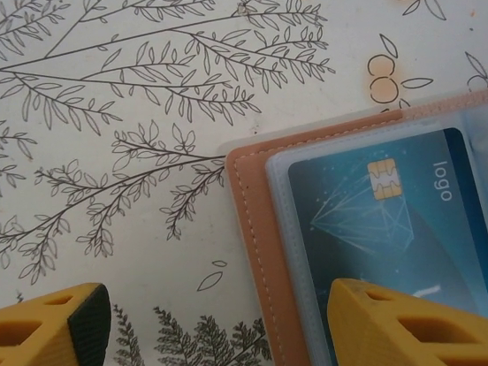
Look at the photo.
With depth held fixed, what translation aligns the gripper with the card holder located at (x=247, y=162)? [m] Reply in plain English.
That's 0.009 meters right and 0.026 meters up.
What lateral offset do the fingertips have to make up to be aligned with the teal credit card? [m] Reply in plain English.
I'd say 0.050 meters right.
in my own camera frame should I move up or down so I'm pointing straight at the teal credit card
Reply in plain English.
Up from the camera's view.
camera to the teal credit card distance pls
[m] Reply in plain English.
Estimated at 0.101 meters.
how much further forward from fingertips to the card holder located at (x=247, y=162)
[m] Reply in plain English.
0.031 meters forward.
